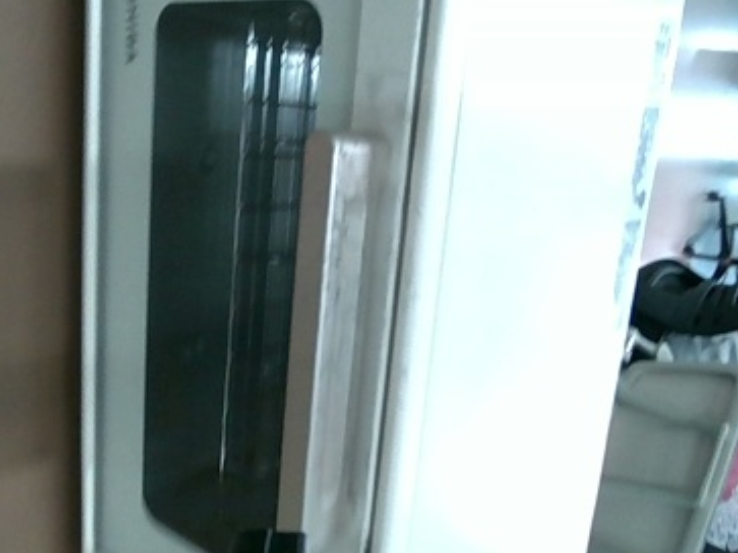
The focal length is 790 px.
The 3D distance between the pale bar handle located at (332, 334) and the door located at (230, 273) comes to 0.10 metres.
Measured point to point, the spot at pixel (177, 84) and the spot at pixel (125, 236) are 0.07 metres apart.
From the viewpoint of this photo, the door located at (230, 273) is 0.32 metres away.
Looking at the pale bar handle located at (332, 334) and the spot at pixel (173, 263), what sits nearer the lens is the pale bar handle located at (332, 334).
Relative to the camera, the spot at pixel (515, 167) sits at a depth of 0.27 metres.
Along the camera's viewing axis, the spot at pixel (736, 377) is 1.38 metres out.
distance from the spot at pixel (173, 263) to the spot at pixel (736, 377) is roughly 1.29 metres
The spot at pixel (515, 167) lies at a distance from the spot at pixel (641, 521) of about 1.25 metres.
